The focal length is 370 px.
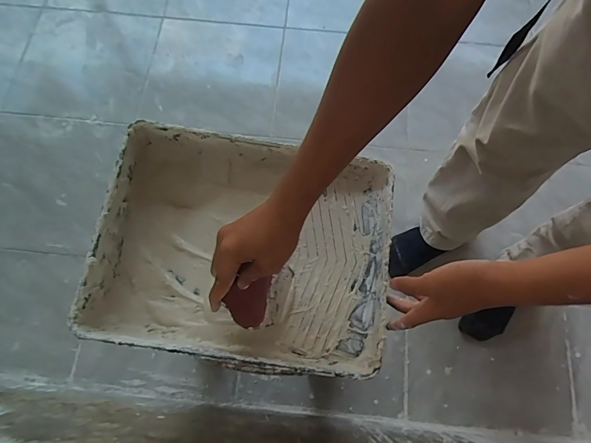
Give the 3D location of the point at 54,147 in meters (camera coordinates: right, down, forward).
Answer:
(-0.672, -0.208, 1.021)

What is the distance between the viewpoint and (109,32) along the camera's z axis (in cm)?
114.9

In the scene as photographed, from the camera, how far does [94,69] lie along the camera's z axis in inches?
44.30

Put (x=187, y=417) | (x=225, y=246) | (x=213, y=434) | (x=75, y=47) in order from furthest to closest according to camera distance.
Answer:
(x=75, y=47) → (x=187, y=417) → (x=213, y=434) → (x=225, y=246)

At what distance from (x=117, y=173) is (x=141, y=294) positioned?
0.160m

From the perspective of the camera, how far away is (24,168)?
39.50 inches

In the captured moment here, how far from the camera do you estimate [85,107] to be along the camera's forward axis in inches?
42.05

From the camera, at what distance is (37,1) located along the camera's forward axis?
1.174m

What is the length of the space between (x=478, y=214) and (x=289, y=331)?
0.547 metres

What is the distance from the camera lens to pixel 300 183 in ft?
1.198

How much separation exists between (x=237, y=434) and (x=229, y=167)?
1.477 ft

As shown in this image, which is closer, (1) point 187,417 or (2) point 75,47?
(1) point 187,417

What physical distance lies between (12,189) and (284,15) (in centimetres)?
94.2

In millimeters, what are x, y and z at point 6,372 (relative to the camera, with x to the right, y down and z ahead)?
(-665, 348, 842)

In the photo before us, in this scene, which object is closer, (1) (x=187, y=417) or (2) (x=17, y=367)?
(1) (x=187, y=417)

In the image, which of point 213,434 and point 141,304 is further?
point 213,434

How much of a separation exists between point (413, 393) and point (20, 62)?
143.1 centimetres

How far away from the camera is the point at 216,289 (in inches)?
15.72

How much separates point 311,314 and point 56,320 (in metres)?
0.748

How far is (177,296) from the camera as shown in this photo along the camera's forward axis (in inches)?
18.80

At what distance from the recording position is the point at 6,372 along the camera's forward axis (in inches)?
33.14

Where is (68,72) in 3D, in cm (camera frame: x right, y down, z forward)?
(-68.9, -45.3, 110.8)

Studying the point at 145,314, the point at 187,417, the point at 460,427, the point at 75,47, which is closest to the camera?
the point at 145,314
